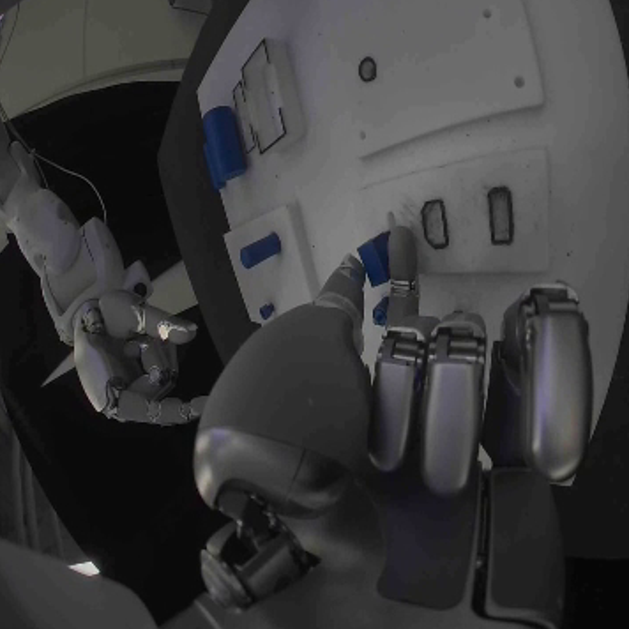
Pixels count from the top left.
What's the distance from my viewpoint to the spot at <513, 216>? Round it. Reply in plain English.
Somewhere near 9 cm.
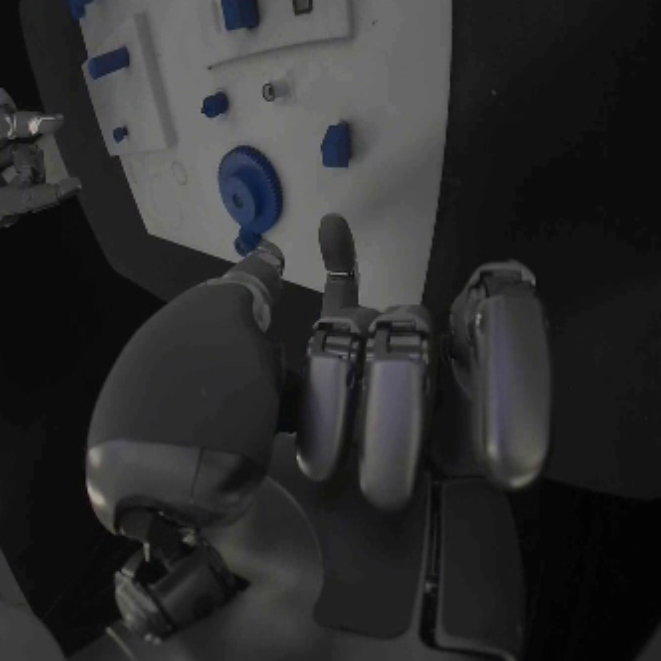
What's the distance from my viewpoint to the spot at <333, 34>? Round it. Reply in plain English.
Somewhere near 11 cm.
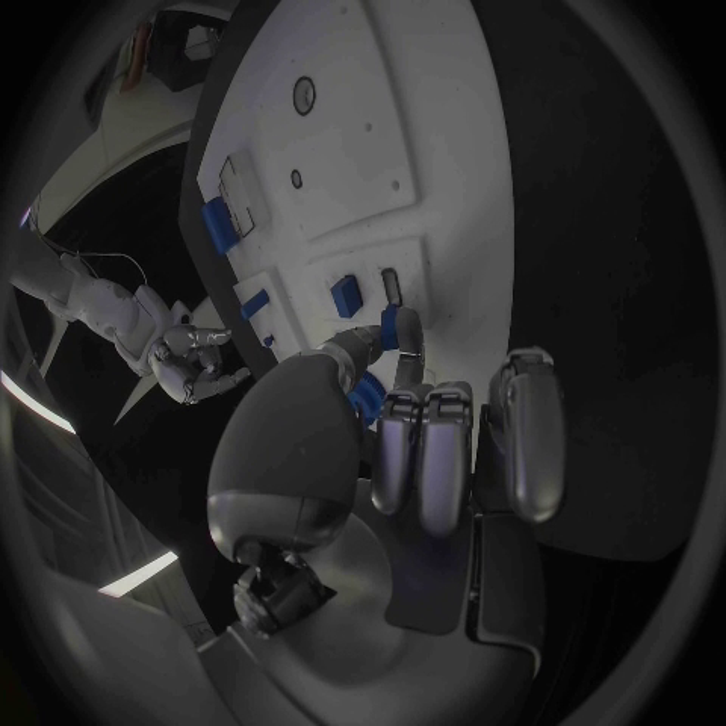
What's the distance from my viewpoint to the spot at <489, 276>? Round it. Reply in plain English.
Somewhere near 10 cm.
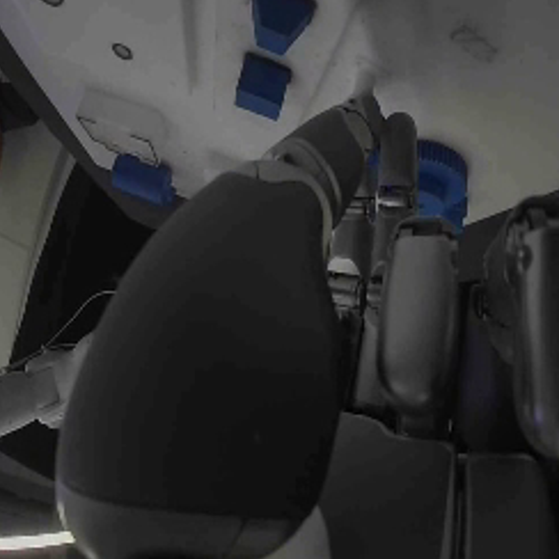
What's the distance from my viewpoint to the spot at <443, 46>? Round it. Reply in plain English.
Somewhere near 10 cm.
